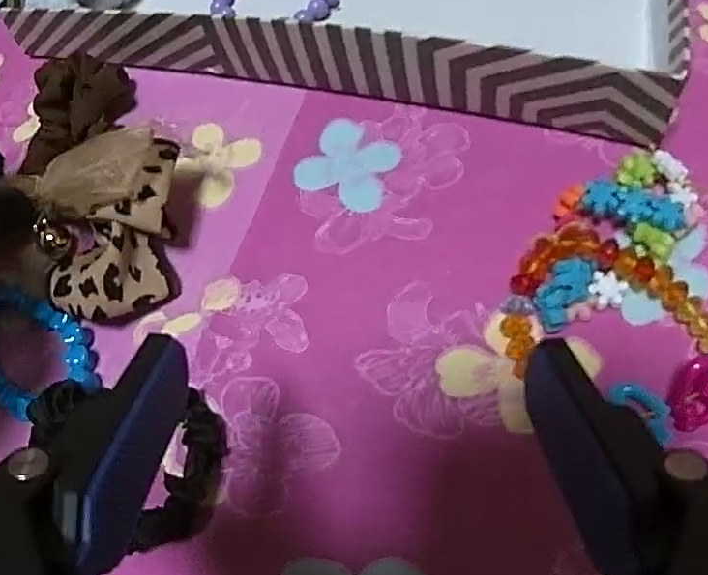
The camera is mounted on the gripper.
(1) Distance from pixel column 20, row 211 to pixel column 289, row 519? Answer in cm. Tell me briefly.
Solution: Measured point to point, pixel column 289, row 519 and pixel column 20, row 211 are 12.5cm apart.
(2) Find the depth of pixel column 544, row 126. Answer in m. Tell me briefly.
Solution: The distance from the camera to pixel column 544, row 126 is 0.203m.
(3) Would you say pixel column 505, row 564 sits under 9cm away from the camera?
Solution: no
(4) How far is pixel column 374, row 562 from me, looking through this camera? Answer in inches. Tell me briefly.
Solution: Seen from the camera, pixel column 374, row 562 lies at a depth of 5.9in.
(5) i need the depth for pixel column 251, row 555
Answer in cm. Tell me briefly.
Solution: Pixel column 251, row 555 appears at a camera distance of 15.5cm.
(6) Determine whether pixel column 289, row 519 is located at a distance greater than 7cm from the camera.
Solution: yes
